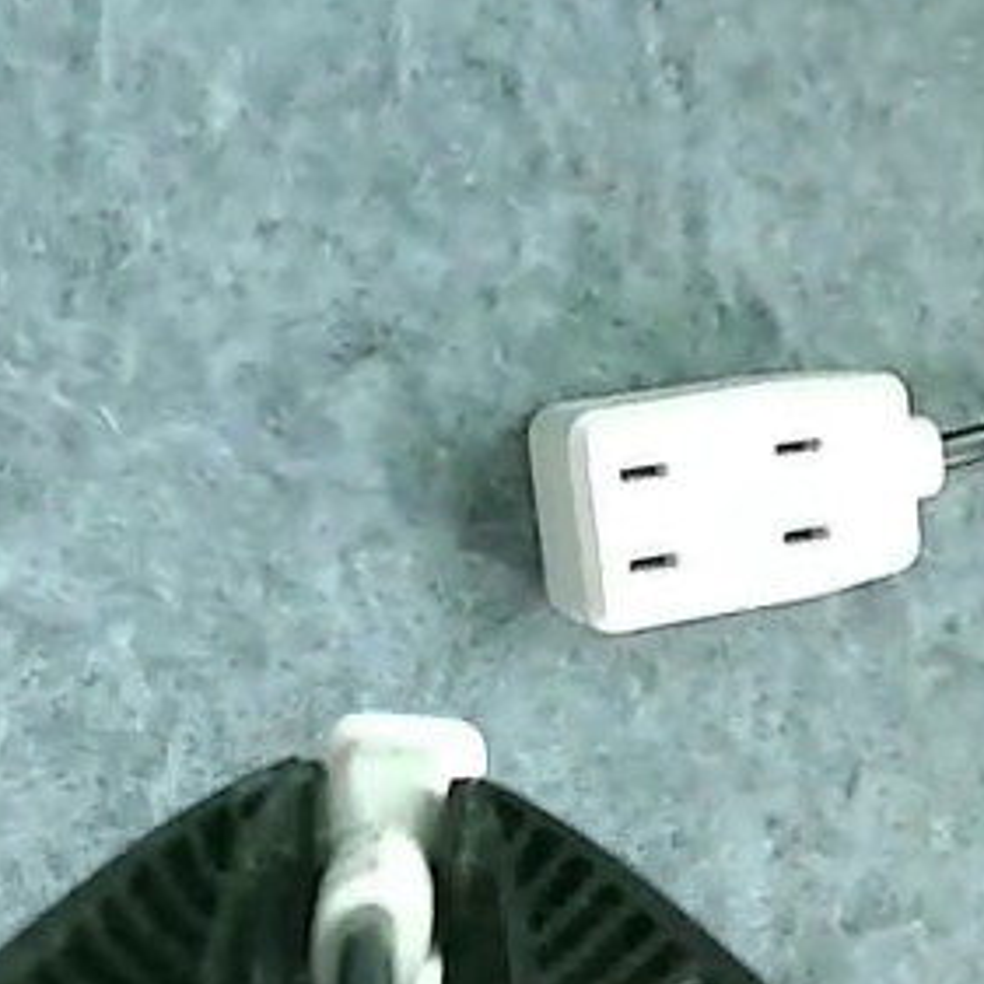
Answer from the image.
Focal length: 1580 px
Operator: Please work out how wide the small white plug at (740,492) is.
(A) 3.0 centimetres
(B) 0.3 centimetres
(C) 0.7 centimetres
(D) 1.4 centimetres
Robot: A
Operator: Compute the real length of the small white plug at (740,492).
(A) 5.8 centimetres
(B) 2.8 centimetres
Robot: A
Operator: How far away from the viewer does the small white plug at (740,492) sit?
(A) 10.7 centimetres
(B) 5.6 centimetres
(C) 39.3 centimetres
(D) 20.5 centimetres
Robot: D
